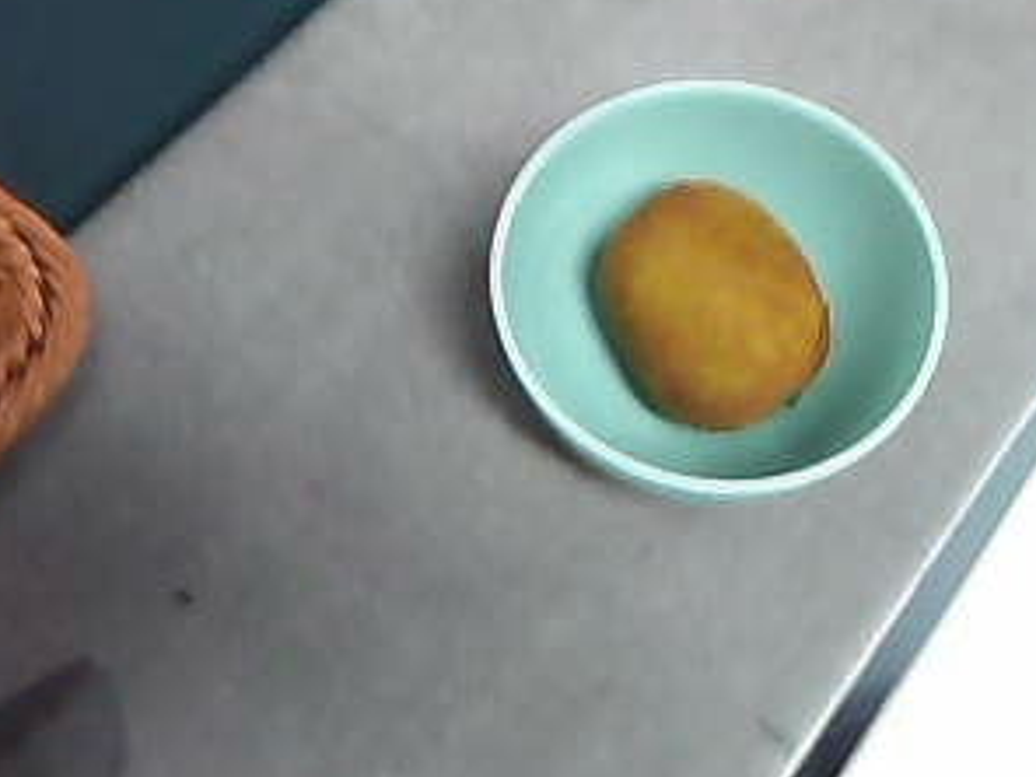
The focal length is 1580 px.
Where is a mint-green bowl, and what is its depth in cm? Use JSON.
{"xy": [754, 138], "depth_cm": 44.6}
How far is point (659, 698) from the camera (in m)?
0.416
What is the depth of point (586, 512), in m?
0.436
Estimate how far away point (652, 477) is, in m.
0.398
